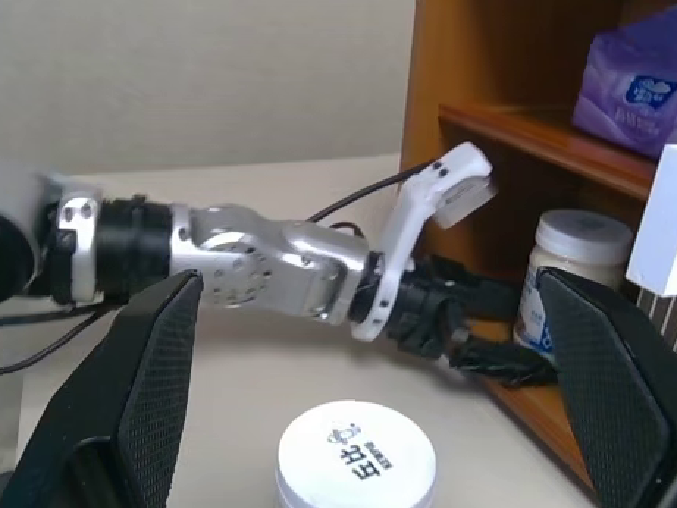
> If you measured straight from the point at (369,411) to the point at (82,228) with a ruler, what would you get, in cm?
17.7
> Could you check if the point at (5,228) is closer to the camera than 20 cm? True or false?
False.
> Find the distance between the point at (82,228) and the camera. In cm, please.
29.3
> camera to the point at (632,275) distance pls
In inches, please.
8.8
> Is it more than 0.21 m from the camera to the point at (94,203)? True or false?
True.
